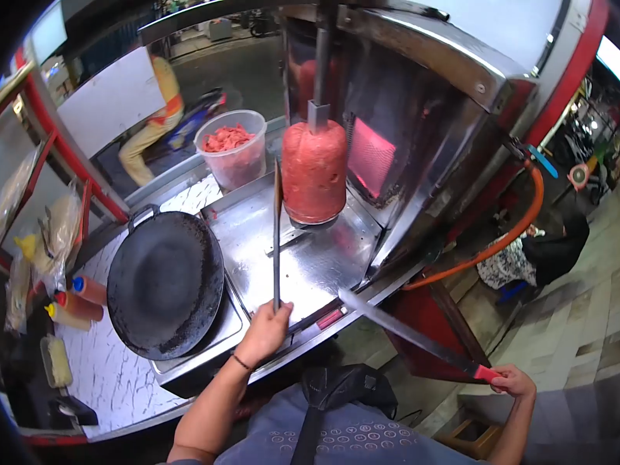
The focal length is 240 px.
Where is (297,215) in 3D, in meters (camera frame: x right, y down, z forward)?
(-0.025, -0.034, 0.474)

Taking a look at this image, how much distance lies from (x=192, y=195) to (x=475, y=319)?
2.033 metres

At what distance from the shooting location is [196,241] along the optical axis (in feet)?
1.584

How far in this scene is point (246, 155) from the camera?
24.69 inches

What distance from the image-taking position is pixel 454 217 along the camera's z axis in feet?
1.645

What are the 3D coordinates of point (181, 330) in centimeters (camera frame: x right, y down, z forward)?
(-25.7, 18.9, 39.1)

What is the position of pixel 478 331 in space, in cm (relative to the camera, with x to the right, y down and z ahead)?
(132.3, 78.3, 141.2)

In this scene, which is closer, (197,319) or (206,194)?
(197,319)

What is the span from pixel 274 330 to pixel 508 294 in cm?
230.3

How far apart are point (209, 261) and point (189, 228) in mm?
100

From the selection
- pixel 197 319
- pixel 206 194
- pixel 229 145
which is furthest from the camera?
pixel 206 194

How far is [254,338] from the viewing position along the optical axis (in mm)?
341

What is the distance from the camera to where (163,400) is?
0.437 meters

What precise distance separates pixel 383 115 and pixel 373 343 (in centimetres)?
134.6

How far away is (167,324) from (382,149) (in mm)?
547

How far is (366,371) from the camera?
0.433 m

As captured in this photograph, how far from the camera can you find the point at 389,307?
106.0cm

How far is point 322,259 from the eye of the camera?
0.587 m

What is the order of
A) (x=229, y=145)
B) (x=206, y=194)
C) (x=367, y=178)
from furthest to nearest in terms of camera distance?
(x=206, y=194)
(x=229, y=145)
(x=367, y=178)

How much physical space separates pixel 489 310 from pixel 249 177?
2.065m

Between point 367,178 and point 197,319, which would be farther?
point 367,178

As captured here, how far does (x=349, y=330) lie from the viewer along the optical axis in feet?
4.517
